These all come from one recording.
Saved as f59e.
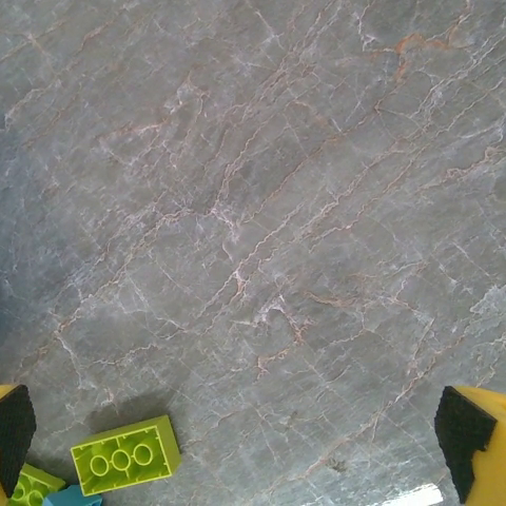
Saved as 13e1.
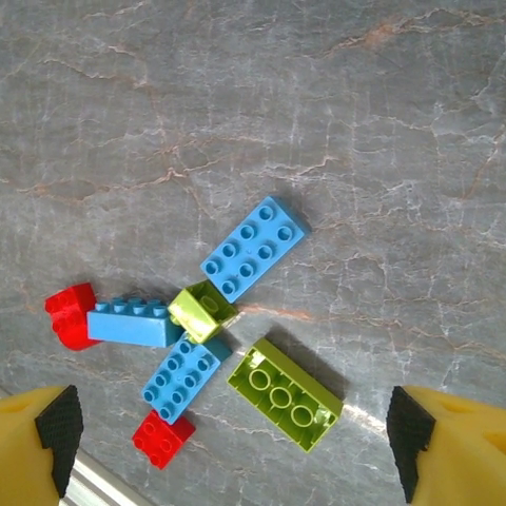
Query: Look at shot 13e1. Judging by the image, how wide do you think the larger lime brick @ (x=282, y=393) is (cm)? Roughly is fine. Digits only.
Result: 4
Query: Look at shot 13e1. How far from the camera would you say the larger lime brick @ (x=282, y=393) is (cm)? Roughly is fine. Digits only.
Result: 25
